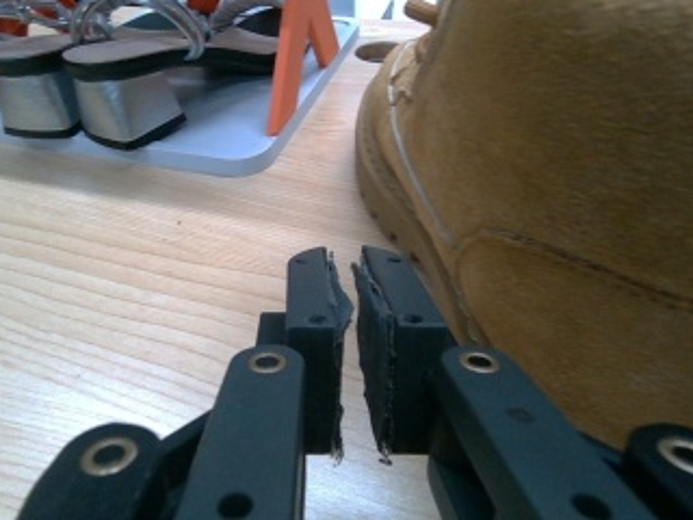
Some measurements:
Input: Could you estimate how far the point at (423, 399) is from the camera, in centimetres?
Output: around 8.1 cm
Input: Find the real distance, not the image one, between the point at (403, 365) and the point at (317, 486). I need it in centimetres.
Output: around 9.7 cm
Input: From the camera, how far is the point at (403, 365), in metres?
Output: around 0.079 m
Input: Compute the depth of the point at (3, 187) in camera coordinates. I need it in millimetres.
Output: around 273 mm
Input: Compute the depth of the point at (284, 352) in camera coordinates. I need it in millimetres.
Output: around 72 mm
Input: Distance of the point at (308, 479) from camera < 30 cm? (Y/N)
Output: Y
